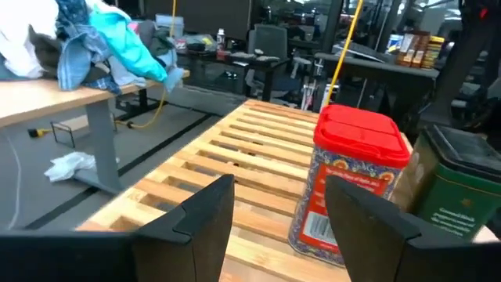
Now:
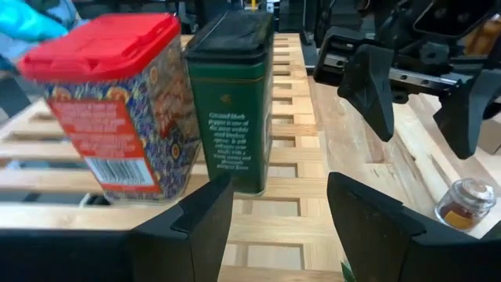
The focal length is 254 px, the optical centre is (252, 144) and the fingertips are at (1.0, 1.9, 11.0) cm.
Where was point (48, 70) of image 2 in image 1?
[344, 146]
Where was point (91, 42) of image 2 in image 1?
[363, 131]
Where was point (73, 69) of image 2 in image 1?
[371, 151]
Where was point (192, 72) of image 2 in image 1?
[445, 174]
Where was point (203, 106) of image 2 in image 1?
[437, 201]
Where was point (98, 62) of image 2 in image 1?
[384, 151]
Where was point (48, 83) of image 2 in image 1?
[336, 155]
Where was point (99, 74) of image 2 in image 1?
[385, 160]
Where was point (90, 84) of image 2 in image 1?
[371, 164]
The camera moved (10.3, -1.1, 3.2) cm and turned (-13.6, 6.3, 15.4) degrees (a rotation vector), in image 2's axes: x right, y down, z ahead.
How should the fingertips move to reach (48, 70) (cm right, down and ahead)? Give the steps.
In image 1: (344, 146)
Lens distortion: small
With the camera's turn undone = (344, 146) rotated by (13.6, -6.3, -15.4) degrees = (306, 65)
Shift in x = 306 − 48 = 258 px
Pixels from centre = 306 − 252 = 54 px
Depth = (focal length × move right − pixels from centre × move ahead) / shift = (254 × 10.3 − 54 × 3.2) / 258 = (2616.2 − 172.8) / 258 = 2443.4 / 258 = 9.5 cm
Right of the camera ≈ -7.8 cm
Down from the camera ≈ -2.8 cm
From the fingertips = (right, down, depth) − fingertips = (-7.8, -2.8, 9.5) − (1.0, 1.9, 11.0) = (-8.8, -4.7, -1.5) cm
Between the fingers? no
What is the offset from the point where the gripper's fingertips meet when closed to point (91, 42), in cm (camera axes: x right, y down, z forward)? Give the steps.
In image 1: (363, 131)
Lens distortion: small
With the camera's turn undone = (363, 131) rotated by (13.6, -6.3, -15.4) degrees = (321, 45)
Shift in x = 321 − 91 = 230 px
Pixels from centre = 321 − 252 = 69 px
Depth = (focal length × move right − pixels from centre × move ahead) / shift = (254 × 10.3 − 69 × 3.2) / 230 = (2616.2 − 220.8) / 230 = 2395.4 / 230 = 10.4 cm
Right of the camera = (x − centre x) × depth / focal length = (91 − 252) × 10.4 / 254 = -6.6 cm
Down from the camera = (y − centre y) × depth / focal length = (42 − 144) × 10.4 / 254 = -4.2 cm
From the fingertips = (right, down, depth) − fingertips = (-6.6, -4.2, 10.4) − (1.0, 1.9, 11.0) = (-7.6, -6.1, -0.6) cm
Between the fingers? no
